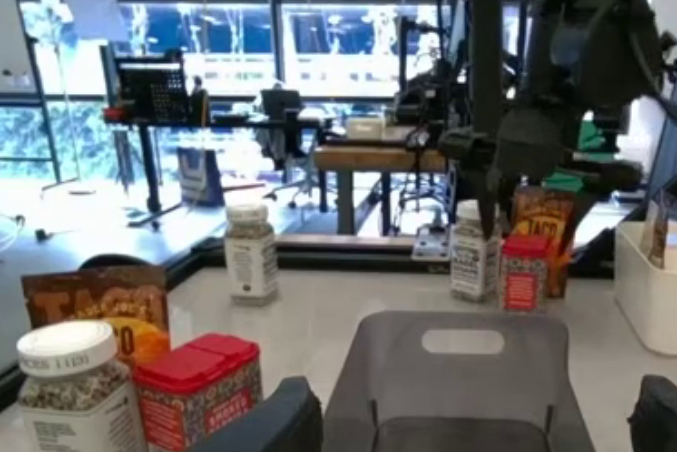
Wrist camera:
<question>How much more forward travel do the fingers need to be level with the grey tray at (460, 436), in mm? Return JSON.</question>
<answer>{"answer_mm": 283}</answer>
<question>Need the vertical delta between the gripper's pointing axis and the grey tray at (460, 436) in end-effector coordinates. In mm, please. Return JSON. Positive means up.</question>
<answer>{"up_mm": -183}</answer>
